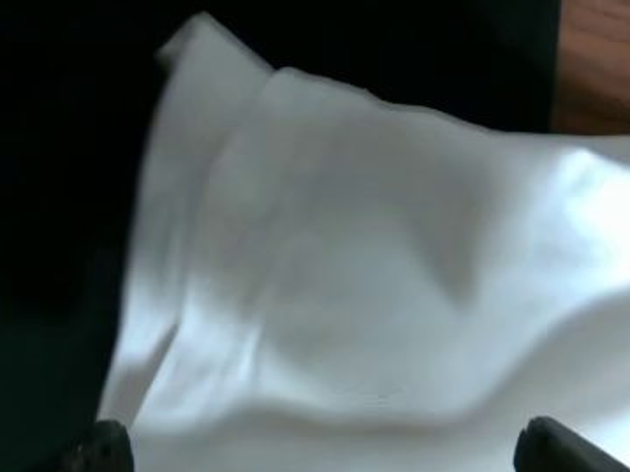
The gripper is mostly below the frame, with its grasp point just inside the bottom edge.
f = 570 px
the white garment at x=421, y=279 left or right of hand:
Right
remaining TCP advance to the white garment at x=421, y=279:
79 millimeters
